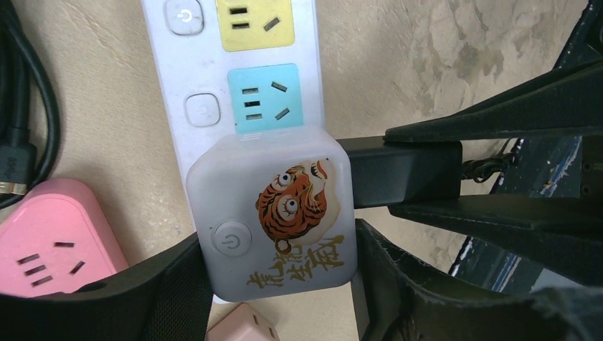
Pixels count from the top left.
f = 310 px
The depth of the surface at (x=221, y=31) is 139mm.
The depth of the surface at (x=399, y=276) is 82mm.
The depth of the surface at (x=44, y=33) is 149mm.
